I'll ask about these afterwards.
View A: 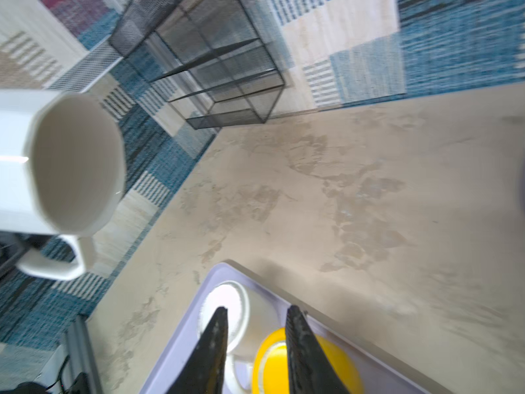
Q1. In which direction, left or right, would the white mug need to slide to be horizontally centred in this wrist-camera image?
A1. Right

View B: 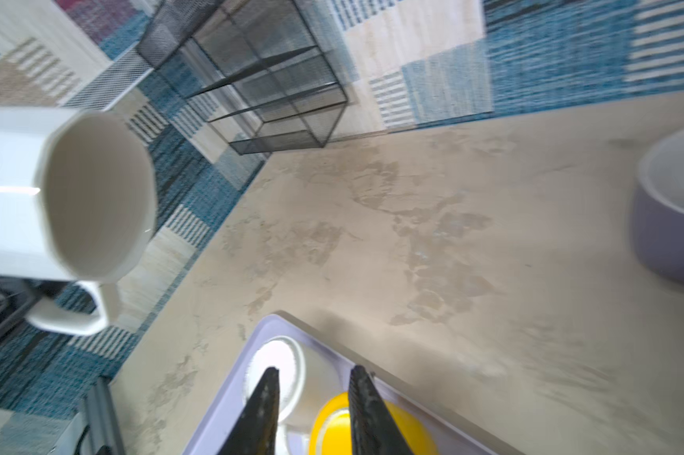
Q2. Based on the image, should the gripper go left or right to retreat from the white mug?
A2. Right

